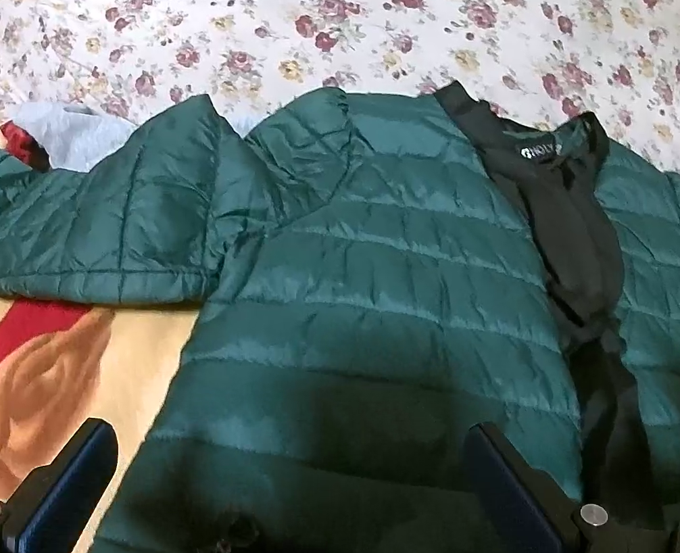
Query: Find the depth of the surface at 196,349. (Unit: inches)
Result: 7.8 in
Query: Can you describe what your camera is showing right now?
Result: A quilted green puffer jacket with a dark strip down its front lies spread out on patterned fabric, with two dark gripper fingers at the bottom of the view.
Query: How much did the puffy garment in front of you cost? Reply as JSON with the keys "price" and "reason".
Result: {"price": null, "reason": "I can't tell what it cost from the image."}
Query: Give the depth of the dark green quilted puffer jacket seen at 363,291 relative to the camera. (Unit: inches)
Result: 9.1 in
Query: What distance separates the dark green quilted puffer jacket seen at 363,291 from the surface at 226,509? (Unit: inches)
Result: 5.3 in
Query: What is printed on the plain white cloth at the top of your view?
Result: It isn't plain; it has printed flowers.
